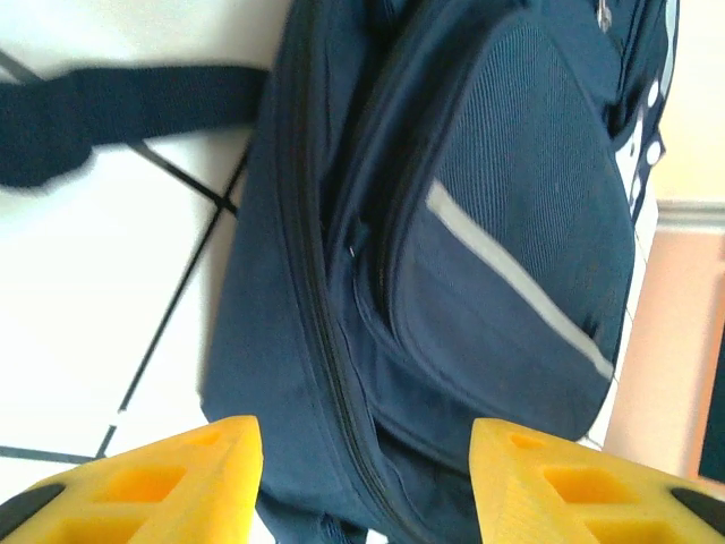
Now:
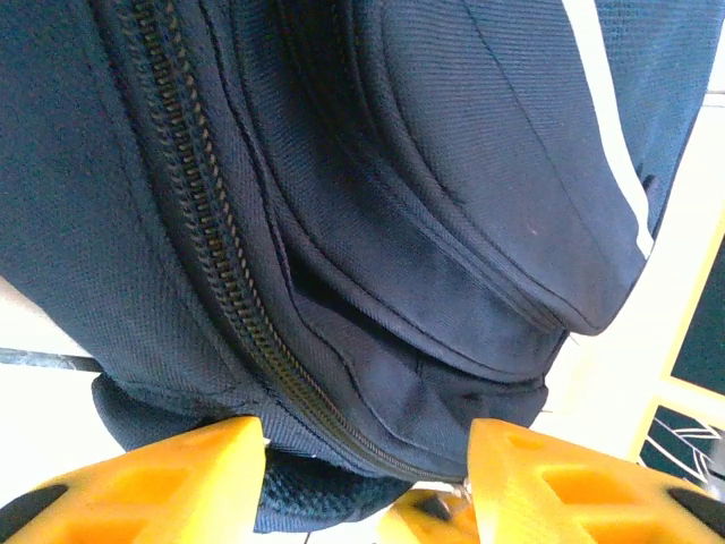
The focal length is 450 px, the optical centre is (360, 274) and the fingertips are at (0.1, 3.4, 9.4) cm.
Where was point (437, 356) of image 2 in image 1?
[450, 465]
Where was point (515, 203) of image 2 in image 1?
[487, 372]
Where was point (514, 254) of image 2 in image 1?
[491, 401]
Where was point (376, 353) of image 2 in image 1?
[410, 472]
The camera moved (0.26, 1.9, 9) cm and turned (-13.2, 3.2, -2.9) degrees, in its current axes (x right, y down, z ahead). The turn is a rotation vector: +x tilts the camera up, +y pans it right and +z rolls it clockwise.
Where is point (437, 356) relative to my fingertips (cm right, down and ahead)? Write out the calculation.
In image 1: (450, 465)
Lens distortion: small
With the camera's turn undone = (450, 465) rotated by (13.2, -3.2, 2.9) degrees = (412, 354)
Parallax in x = 412 - 437 = -25 px
Pixels from centre = 412 - 360 = 52 px
Depth = (focal length × move right - pixels from centre × move ahead) / parallax = (450 × 0.26 - 52 × 9) / (-25) = (117 - 468) / (-25) = -351 / (-25) = 14.0 cm
Right of the camera = (x - centre x) × depth / focal length = (437 - 360) × 14.0 / 450 = 2.4 cm
Down from the camera = (y - centre y) × depth / focal length = (356 - 274) × 14.0 / 450 = 2.6 cm
Offset = (right, down, depth) - fingertips = (2.4, 2.6, 14.0) - (0.1, 3.4, 9.4) = (2.3, -0.8, 4.6) cm
Between the fingers? no
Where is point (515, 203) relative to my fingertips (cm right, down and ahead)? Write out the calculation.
In image 1: (487, 372)
Lens distortion: small
With the camera's turn undone = (487, 372) rotated by (13.2, -3.2, 2.9) degrees = (455, 272)
Parallax in y = 272 - 203 = 69 px
Pixels from centre = 272 - 274 = -2 px
Depth = (focal length × move down - pixels from centre × move ahead) / parallax = (450 × 1.9 - (-2) × 9) / 69 = (855 - (-18)) / 69 = 873 / 69 = 12.7 cm
Right of the camera = (x - centre x) × depth / focal length = (515 - 360) × 12.7 / 450 = 4.4 cm
Down from the camera = (y - centre y) × depth / focal length = (203 - 274) × 12.7 / 450 = -2.0 cm
Offset = (right, down, depth) - fingertips = (4.4, -2.0, 12.7) - (0.1, 3.4, 9.4) = (4.3, -5.4, 3.3) cm
Between the fingers? no
